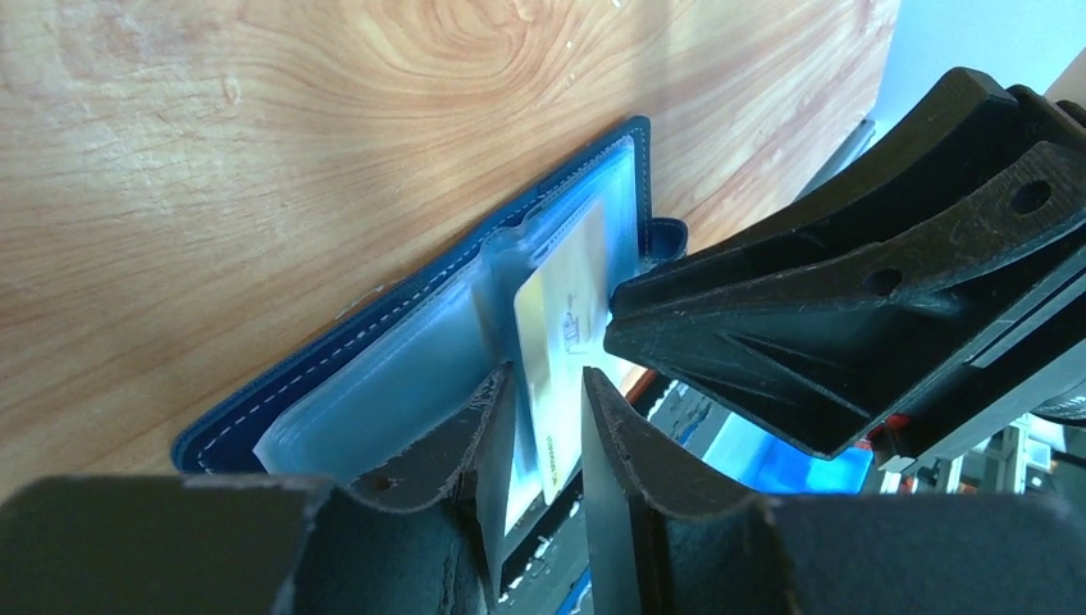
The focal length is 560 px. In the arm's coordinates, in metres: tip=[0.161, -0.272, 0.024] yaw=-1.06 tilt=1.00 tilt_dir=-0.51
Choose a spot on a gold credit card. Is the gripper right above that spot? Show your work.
Gold credit card: pixel (560, 301)
Where the gripper would land: (491, 354)
Error right in the picture ≈ 0.015 m
Error up in the picture ≈ 0.015 m
Picture right, in the arm's axes = (cos(yaw), sin(yaw)) = (cos(-1.06), sin(-1.06)) = (0.489, -0.872)
Picture up, in the arm's axes = (-sin(yaw), cos(yaw)) = (0.872, 0.489)
Move = error right · picture right + error up · picture up = 0.015 · (0.489, -0.872) + 0.015 · (0.872, 0.489) = (0.020, -0.006) m
Target = tip + move = (0.161, -0.272) + (0.020, -0.006) = (0.181, -0.278) m
Distance to move = √(0.020² + (-0.006)²) = 0.021 m
Lined up (within 0.02 m)? 0.021 ≥ 0.02, so no
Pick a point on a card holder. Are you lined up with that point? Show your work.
Card holder: pixel (378, 381)
Where the gripper would land: (491, 354)
Error right in the picture ≈ -0.044 m
Error up in the picture ≈ 0.016 m (measured parallel to the ground, though from here the point appears below the landing spot)
Picture right, in the arm's axes = (cos(yaw), sin(yaw)) = (cos(-1.06), sin(-1.06)) = (0.489, -0.872)
Picture up, in the arm's axes = (-sin(yaw), cos(yaw)) = (0.872, 0.489)
Move = error right · picture right + error up · picture up = -0.044 · (0.489, -0.872) + 0.016 · (0.872, 0.489) = (-0.008, 0.046) m
Target = tip + move = (0.161, -0.272) + (-0.008, 0.046) = (0.153, -0.226) m
Distance to move = √((-0.008)² + 0.046²) = 0.047 m
Lined up (within 0.02 m)? 0.047 ≥ 0.02, so no
